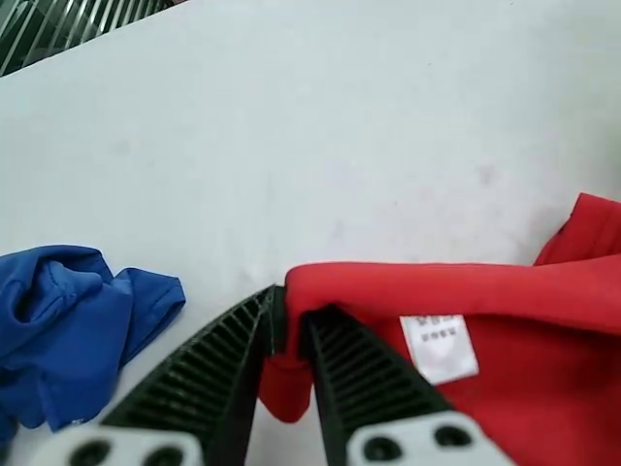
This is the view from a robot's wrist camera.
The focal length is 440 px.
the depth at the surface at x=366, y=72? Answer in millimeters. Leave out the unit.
277
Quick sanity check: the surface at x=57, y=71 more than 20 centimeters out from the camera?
Yes
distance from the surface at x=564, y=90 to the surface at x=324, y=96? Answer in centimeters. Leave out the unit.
13.3
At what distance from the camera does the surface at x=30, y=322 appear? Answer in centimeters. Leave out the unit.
18.3
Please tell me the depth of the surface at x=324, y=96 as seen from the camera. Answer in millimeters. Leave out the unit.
279
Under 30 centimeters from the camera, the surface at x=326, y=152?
Yes
